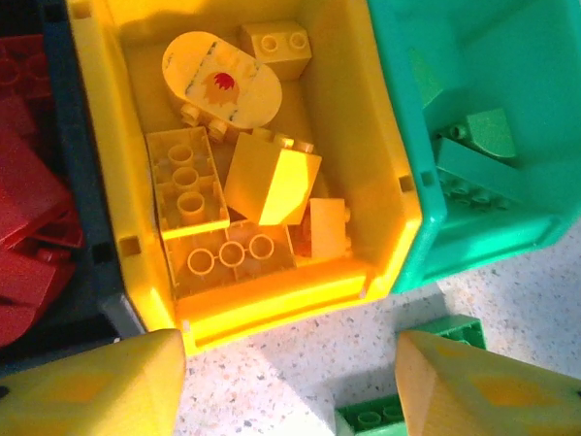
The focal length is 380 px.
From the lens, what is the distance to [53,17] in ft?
0.444

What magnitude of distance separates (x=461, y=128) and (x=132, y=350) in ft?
0.715

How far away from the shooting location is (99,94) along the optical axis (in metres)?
0.135

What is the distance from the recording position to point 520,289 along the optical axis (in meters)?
0.268

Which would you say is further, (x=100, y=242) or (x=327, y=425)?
(x=327, y=425)

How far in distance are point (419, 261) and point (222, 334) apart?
10.3 centimetres

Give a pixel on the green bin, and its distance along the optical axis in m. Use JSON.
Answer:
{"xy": [516, 68], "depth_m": 0.226}

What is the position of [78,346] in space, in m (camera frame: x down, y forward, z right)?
(0.055, 0.160, -0.091)

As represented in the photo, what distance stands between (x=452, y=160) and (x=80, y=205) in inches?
7.60

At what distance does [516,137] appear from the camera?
0.774ft

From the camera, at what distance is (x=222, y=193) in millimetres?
185

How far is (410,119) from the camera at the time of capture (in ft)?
0.538

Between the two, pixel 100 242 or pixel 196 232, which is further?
pixel 196 232

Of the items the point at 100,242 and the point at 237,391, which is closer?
the point at 100,242

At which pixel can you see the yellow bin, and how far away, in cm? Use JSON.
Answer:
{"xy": [392, 174], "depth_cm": 16.3}

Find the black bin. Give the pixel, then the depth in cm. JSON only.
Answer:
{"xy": [76, 174], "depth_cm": 13.2}

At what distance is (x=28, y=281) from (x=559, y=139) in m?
0.282

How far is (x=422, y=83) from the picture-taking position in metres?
0.219

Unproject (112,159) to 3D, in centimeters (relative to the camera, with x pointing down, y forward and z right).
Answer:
(-2.1, 13.4, -6.5)

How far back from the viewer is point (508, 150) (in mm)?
232
